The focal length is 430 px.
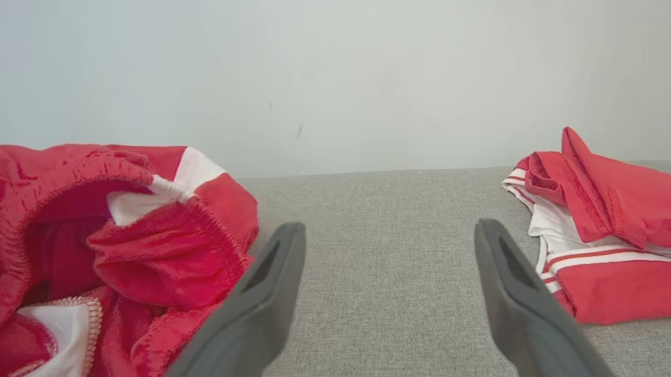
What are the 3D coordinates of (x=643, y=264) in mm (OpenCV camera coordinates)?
(182, 44, 223)

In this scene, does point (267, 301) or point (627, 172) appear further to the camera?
point (627, 172)

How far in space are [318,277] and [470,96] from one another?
0.376m

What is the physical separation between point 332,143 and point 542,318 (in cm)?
53.8

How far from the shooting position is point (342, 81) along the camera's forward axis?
569 mm

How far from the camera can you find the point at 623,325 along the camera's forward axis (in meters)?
0.208

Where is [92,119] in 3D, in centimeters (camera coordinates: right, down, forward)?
(-32.4, -9.2, 63.7)

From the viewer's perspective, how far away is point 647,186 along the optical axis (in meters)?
0.279

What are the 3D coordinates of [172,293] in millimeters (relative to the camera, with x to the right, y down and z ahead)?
(-81, 53, 225)

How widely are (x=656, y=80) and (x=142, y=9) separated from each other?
653 mm

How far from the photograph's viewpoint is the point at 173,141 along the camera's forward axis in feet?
2.082

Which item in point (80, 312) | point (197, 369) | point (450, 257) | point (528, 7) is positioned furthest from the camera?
point (528, 7)

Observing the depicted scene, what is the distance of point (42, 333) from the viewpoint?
21.5cm

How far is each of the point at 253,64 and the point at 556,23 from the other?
1.250ft

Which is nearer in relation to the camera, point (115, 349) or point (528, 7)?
point (115, 349)

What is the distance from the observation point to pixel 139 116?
627 mm

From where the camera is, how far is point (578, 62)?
509 millimetres

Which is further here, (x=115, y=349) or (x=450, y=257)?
(x=450, y=257)

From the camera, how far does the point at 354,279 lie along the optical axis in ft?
0.891

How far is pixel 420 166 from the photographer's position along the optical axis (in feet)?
1.954

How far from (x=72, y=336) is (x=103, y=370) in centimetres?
2.2

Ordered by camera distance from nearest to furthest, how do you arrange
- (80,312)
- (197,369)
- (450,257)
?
(197,369)
(80,312)
(450,257)

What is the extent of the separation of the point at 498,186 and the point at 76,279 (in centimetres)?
31.9
